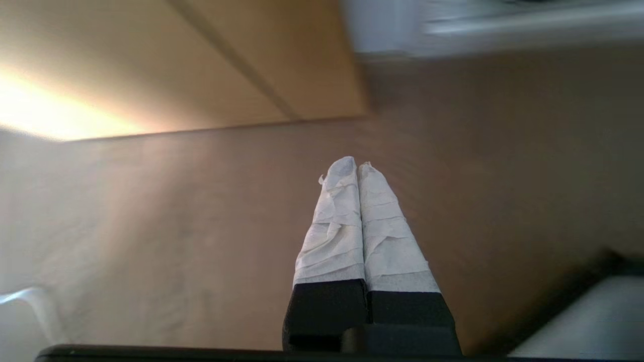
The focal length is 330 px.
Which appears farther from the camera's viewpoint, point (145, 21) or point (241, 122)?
point (241, 122)

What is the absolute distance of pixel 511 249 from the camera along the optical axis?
0.63 m

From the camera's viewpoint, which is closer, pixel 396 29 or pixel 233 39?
pixel 233 39

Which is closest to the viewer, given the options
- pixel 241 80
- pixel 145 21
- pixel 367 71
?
pixel 145 21

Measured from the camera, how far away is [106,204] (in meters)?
0.83

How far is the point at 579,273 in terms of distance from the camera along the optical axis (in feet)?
1.97

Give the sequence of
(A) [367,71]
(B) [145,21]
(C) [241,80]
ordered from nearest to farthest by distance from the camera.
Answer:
1. (B) [145,21]
2. (C) [241,80]
3. (A) [367,71]

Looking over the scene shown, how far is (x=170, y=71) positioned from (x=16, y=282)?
0.83 meters

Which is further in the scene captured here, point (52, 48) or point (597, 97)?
point (597, 97)

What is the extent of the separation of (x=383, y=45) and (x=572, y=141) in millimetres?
412

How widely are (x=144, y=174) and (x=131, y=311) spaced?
33.7 cm

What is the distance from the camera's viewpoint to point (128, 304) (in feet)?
2.60

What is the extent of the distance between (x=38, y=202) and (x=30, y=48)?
2.091 ft

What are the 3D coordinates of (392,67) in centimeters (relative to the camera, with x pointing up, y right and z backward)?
(25.0, 14.7, -68.8)

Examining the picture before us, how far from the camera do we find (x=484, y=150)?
66.1cm

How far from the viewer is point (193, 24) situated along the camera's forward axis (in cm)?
37.5

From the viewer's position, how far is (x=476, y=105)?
67.4 centimetres

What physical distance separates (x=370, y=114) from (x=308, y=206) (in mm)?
242

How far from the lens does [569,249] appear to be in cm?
60.9

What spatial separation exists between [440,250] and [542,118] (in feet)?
1.08

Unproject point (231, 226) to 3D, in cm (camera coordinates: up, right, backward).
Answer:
(-9.5, -21.1, -75.8)

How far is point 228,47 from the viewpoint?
1.391 ft

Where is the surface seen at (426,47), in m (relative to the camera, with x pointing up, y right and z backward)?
(0.283, 0.214, -0.667)
